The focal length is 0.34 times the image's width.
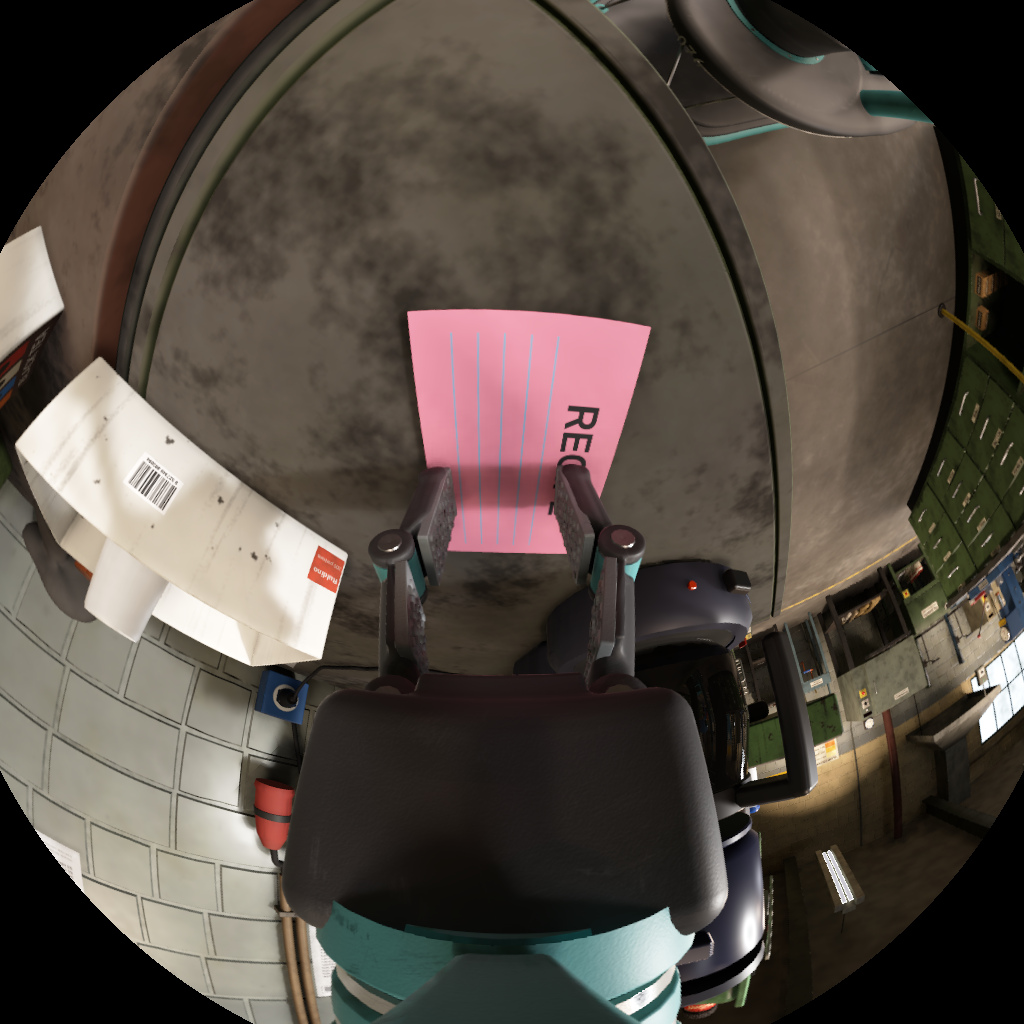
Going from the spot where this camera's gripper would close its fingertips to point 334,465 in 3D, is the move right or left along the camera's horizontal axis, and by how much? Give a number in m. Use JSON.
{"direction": "left", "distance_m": 0.078}

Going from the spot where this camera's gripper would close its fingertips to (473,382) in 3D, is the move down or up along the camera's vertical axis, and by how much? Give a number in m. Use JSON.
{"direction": "up", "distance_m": 0.042}

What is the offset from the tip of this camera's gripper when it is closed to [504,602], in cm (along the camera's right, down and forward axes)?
(-0.3, 6.6, 10.6)

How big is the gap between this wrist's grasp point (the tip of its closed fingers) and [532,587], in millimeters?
103

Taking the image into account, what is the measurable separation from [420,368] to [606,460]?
0.264 ft

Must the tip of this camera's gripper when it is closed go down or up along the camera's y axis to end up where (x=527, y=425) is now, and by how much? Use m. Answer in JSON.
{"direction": "up", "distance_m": 0.030}

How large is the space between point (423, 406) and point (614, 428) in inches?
2.80

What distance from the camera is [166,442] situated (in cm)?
10.7

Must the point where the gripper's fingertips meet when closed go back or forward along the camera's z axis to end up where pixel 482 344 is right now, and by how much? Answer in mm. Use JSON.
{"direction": "back", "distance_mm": 37}

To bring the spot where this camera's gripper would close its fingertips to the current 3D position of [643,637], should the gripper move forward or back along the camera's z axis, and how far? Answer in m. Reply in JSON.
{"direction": "forward", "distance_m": 0.049}

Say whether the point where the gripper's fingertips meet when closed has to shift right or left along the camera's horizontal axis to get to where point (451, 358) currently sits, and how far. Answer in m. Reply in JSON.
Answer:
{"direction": "left", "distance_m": 0.017}

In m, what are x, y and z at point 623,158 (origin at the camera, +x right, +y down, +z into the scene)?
(0.030, -0.095, 0.054)

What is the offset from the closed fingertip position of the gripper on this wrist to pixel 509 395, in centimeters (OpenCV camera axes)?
(0.1, -3.9, -2.2)

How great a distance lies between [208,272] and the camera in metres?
0.07

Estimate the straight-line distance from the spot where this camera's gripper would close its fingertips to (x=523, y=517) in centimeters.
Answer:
3.0

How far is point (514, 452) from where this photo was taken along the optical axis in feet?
0.44

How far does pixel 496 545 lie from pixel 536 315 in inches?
4.72

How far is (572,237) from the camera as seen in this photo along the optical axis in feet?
0.24

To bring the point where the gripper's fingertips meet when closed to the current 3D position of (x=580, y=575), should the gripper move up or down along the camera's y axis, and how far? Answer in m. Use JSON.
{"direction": "down", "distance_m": 0.023}

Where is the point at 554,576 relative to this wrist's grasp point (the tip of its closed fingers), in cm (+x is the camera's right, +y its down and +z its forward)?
(2.9, 4.2, 7.7)
